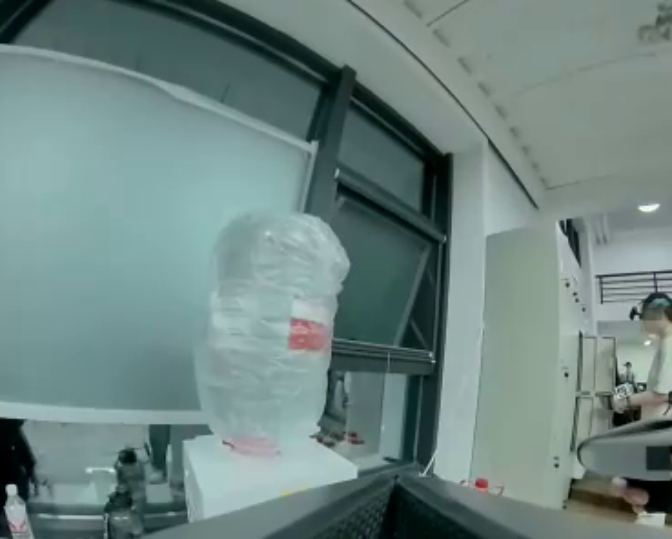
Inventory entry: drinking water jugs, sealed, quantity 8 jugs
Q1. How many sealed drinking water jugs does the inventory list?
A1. The inventory lists 8 jugs.

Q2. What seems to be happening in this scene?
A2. A person on the right appears to be holding or operating some equipment, though the exact task isn't clear.

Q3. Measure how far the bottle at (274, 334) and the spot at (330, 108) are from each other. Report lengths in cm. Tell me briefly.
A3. Close to 134.4 cm.

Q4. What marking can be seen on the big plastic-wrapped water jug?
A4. It has a red and white label on its side.

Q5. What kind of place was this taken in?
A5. An indoor room beside large windows

